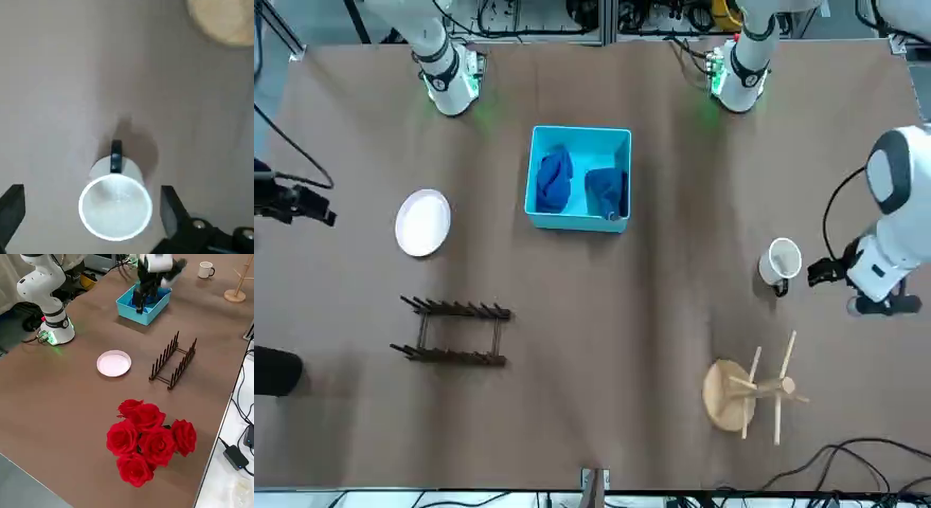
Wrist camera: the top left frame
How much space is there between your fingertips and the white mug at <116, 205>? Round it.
22 centimeters
